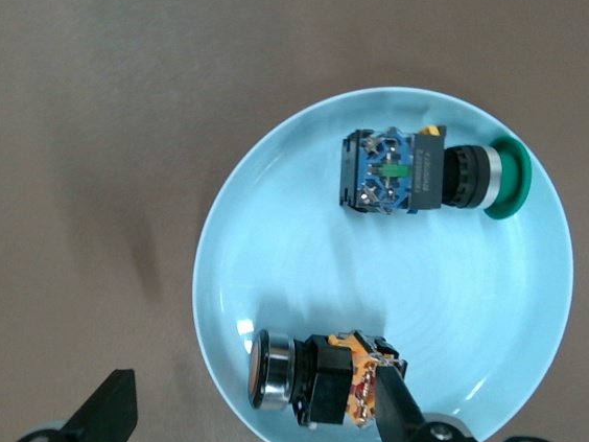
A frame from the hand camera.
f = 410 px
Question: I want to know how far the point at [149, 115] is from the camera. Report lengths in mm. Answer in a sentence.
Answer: By my estimate, the point at [149, 115] is 183 mm from the camera.

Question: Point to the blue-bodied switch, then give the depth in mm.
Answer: [422, 171], 170 mm

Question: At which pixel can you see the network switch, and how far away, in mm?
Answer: No network switch in view, so I can't say.

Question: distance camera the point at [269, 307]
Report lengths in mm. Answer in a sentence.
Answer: The point at [269, 307] lies at roughly 198 mm from the camera.

